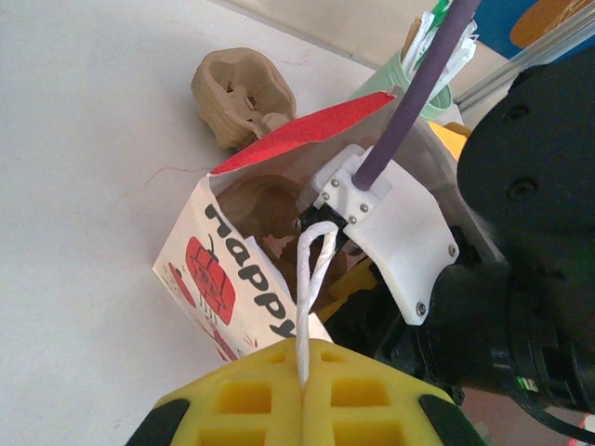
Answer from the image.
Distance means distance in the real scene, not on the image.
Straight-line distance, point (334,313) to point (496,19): 0.773m.
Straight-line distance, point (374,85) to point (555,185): 0.462m.
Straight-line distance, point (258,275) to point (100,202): 0.254m.
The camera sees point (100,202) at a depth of 0.353m.
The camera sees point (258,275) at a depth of 0.172m.
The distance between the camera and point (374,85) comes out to 0.497m.
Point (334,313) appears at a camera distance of 0.191m.
